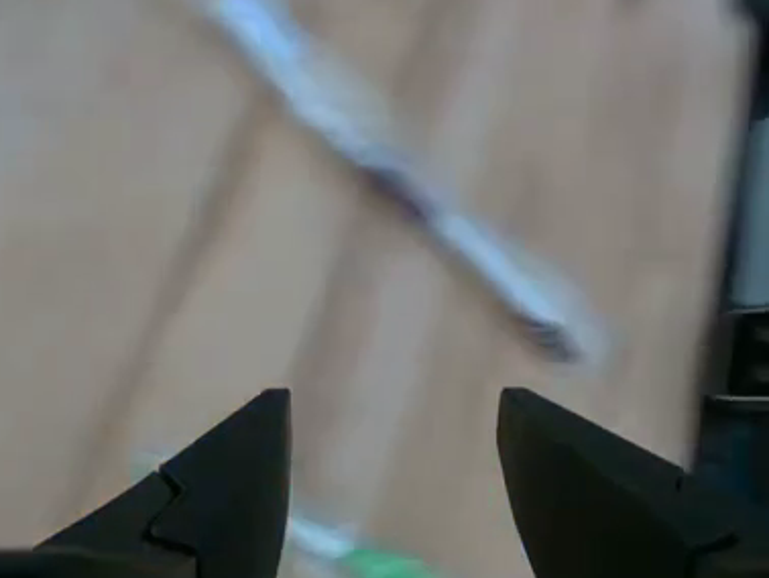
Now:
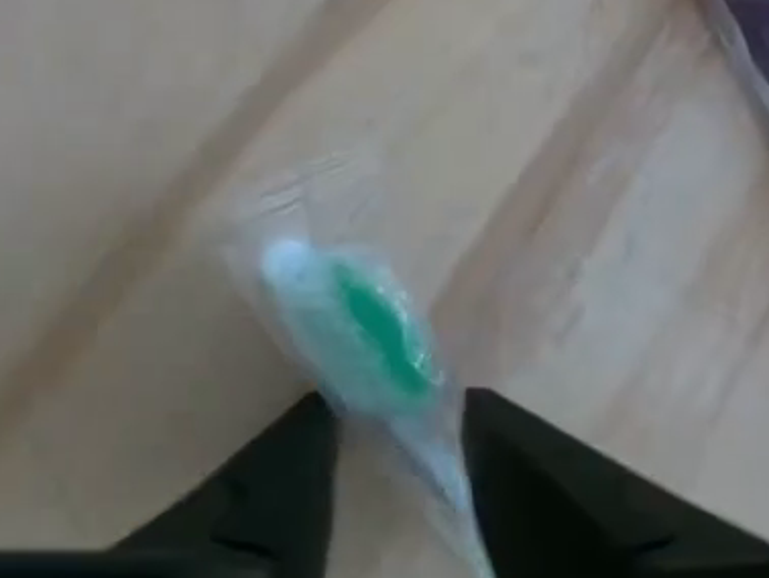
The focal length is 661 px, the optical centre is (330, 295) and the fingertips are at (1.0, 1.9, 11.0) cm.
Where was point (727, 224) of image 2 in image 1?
[440, 311]
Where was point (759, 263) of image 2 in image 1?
[470, 327]
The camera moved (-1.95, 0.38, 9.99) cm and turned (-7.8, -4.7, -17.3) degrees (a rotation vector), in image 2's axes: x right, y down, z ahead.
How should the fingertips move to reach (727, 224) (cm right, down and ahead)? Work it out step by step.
Match in image 1: (440, 311)
Lens distortion: small
Without the rotation = (440, 311) rotated by (7.8, 4.7, 17.3) degrees = (500, 263)
Shift in x = 500 - 727 = -227 px
Pixels from centre = 500 - 330 = 170 px
Depth = (focal length · move right - pixels from centre · move ahead) / shift = (661 · (-1.95) - 170 · 9.99) / (-227) = (-1288.95 - 1698.3) / (-227) = -2987.25 / (-227) = 13.2 cm
Right of the camera = (x - centre x) · depth / focal length = (727 - 330) · 13.2 / 661 = 7.9 cm
Down from the camera = (y - centre y) · depth / focal length = (224 - 295) · 13.2 / 661 = -1.4 cm
Offset = (right, down, depth) - fingertips = (7.9, -1.4, 13.2) - (1.0, 1.9, 11.0) = (6.9, -3.3, 2.2) cm
Between the fingers? no
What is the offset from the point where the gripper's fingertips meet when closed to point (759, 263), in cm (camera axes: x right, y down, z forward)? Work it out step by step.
Match in image 1: (470, 327)
Lens distortion: small
Without the rotation = (470, 327) rotated by (7.8, 4.7, 17.3) degrees = (524, 287)
Shift in x = 524 - 759 = -235 px
Pixels from centre = 524 - 330 = 194 px
Depth = (focal length · move right - pixels from centre · move ahead) / shift = (661 · (-1.95) - 194 · 9.99) / (-235) = (-1288.95 - 1938.06) / (-235) = -3227.01 / (-235) = 13.7 cm
Right of the camera = (x - centre x) · depth / focal length = (759 - 330) · 13.7 / 661 = 8.9 cm
Down from the camera = (y - centre y) · depth / focal length = (263 - 295) · 13.7 / 661 = -0.7 cm
Offset = (right, down, depth) - fingertips = (8.9, -0.7, 13.7) - (1.0, 1.9, 11.0) = (7.9, -2.6, 2.7) cm
Between the fingers? no
